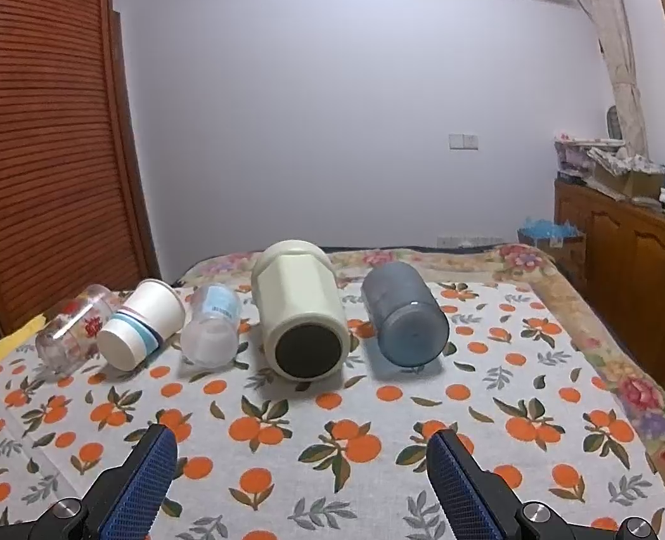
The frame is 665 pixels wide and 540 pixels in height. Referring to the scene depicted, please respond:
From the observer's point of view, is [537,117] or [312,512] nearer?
[312,512]

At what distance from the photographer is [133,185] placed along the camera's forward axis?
134.0cm

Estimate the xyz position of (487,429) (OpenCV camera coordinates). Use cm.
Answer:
(11.3, 10.9, 24.6)

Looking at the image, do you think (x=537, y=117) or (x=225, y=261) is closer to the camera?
(x=225, y=261)

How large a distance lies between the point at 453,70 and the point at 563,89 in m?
0.705

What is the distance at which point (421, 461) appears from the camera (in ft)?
0.737

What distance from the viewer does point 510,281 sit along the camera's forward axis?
1.174 metres

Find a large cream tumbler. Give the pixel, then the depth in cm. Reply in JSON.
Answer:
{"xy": [303, 319], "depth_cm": 29.1}

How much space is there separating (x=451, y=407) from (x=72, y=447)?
0.990 ft

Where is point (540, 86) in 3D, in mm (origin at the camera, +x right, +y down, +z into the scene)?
(1236, -1128, 1900)

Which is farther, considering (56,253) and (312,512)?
(56,253)

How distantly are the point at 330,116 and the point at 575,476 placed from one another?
2.156 metres

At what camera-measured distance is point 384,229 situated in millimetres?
2299

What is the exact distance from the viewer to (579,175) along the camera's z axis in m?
1.818

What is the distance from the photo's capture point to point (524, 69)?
1.878m

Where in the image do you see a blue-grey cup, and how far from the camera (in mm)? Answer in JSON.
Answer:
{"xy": [404, 322], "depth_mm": 311}

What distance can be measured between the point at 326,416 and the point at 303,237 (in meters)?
2.110

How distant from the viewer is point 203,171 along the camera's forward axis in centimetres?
224.8

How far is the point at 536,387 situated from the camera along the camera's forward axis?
28.5 cm

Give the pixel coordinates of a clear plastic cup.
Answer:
[213,333]
